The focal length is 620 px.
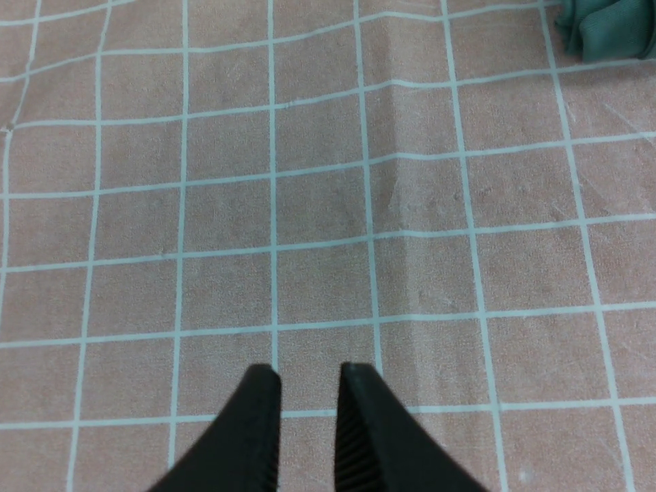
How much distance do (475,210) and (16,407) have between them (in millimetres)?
238

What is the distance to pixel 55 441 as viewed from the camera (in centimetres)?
28.2

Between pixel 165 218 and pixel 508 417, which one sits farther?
pixel 165 218

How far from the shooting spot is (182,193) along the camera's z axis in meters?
0.314

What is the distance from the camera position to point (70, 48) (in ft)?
1.154

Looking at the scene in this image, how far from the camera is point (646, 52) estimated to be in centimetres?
29.0

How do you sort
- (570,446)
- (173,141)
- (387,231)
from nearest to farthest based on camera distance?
(570,446)
(387,231)
(173,141)

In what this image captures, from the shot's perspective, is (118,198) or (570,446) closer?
(570,446)

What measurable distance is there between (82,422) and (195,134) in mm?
154

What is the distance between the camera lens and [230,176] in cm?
31.4

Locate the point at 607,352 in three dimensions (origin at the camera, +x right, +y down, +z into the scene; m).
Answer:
(0.116, 0.045, 0.264)

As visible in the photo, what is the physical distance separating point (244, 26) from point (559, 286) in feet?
0.698

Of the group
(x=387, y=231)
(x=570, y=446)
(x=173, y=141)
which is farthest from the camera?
(x=173, y=141)

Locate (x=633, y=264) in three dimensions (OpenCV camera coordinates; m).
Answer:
(0.131, 0.008, 0.274)

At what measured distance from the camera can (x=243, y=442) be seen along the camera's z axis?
0.085 m

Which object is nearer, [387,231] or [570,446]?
[570,446]

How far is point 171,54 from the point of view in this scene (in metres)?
0.340

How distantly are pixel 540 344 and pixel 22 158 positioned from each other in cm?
27.8

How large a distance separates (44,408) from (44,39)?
0.214 meters

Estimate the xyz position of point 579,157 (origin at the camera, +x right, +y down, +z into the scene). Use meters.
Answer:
(0.116, -0.041, 0.292)

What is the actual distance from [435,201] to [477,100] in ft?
0.189

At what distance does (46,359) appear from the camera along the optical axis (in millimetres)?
296

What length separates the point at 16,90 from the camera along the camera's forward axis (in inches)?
13.73
